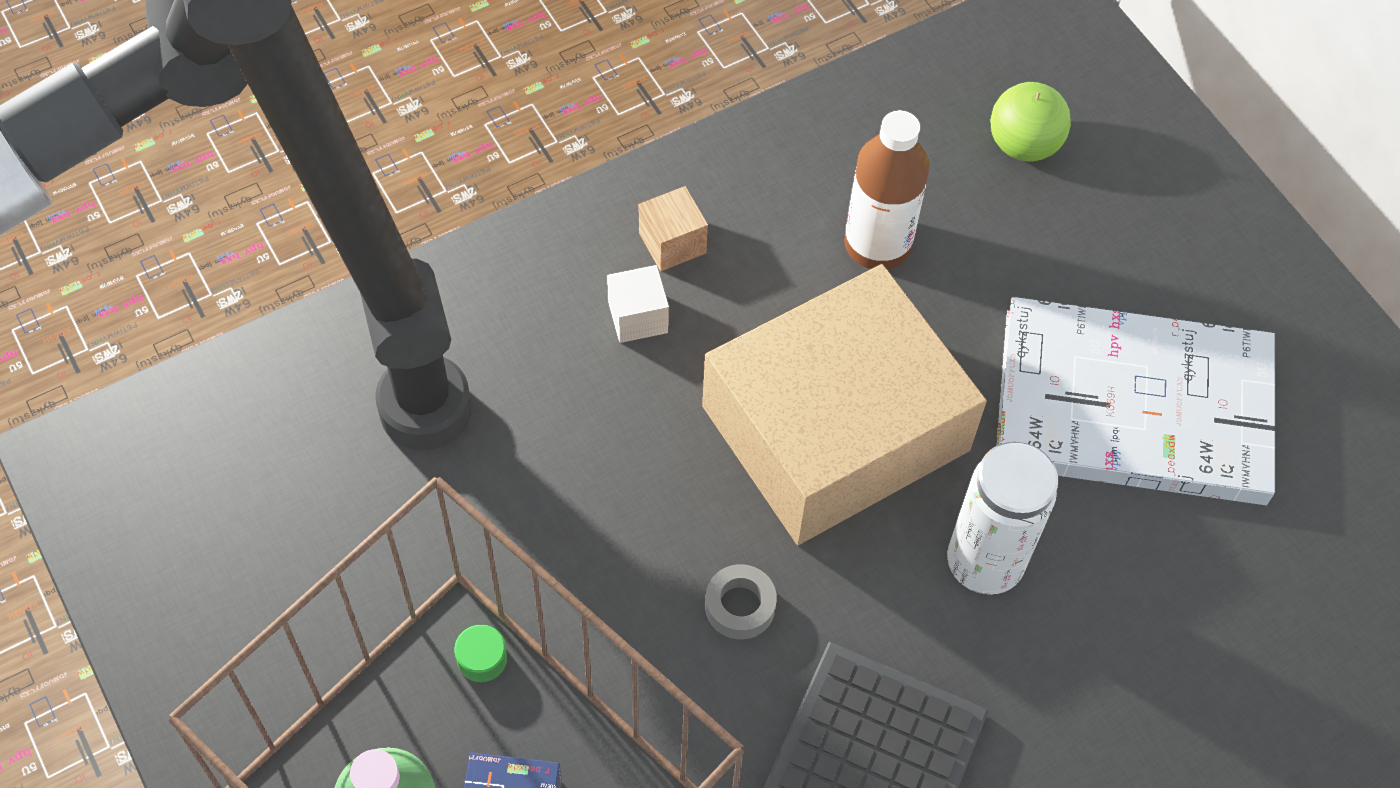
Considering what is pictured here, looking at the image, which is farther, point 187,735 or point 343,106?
point 343,106

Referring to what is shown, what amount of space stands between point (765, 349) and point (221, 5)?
1.869 ft

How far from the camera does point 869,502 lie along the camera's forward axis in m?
1.49

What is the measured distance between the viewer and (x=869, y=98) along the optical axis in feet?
5.55

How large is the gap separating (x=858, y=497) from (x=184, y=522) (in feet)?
1.74

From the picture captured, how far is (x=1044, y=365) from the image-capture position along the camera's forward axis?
60.48 inches

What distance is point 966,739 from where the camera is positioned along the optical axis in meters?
1.39

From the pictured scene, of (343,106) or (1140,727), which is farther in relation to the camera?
(343,106)

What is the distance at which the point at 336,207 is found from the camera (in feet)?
4.00

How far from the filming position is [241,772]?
1.37 m

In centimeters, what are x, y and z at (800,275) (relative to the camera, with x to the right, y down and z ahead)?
(8.6, -10.1, 159.8)

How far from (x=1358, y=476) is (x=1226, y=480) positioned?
0.12 meters

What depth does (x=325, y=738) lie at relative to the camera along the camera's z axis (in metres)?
1.39

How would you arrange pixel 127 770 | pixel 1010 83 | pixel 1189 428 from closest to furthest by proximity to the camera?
pixel 1189 428
pixel 1010 83
pixel 127 770

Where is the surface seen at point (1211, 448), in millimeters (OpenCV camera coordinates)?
(411, 44, 1503)

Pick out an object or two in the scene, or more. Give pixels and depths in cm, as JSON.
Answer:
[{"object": "box", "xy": [841, 402], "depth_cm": 144.0}, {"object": "cube", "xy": [638, 303], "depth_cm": 153.2}]

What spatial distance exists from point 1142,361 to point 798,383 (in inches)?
11.95

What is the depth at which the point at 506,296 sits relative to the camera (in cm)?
158.1
